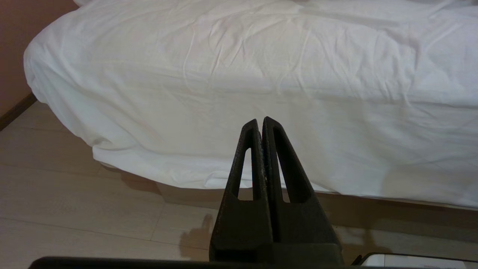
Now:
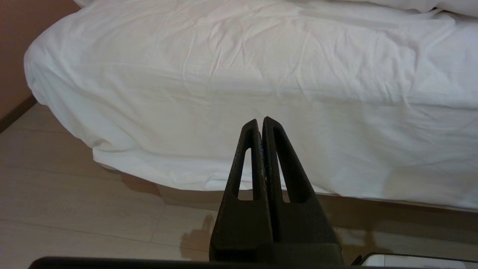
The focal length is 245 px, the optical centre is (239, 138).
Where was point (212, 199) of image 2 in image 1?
[212, 197]
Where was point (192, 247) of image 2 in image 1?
[192, 245]
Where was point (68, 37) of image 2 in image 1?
[68, 35]
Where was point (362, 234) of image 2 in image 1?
[361, 233]
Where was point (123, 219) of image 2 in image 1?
[123, 218]
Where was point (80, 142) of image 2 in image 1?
[80, 140]
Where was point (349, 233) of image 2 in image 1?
[349, 231]
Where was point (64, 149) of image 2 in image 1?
[64, 147]
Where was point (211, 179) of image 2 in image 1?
[211, 178]
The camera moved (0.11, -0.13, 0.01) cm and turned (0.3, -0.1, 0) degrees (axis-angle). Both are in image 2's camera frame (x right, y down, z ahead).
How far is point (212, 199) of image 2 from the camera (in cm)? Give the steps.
In image 1: (212, 197)
Lens distortion: small
Without the rotation = (212, 197) rotated by (-0.3, 0.1, 0) degrees = (212, 198)
Shift in y = 198 - 199 = -1 px, too small to triangulate
Depth: about 76.2 cm
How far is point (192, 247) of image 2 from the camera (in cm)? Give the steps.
In image 1: (192, 245)
Lens distortion: small
Without the rotation = (192, 245) rotated by (-0.3, 0.1, 0) degrees = (192, 246)
Shift in y = 246 - 247 = -1 px, too small to triangulate
Depth: about 72.5 cm
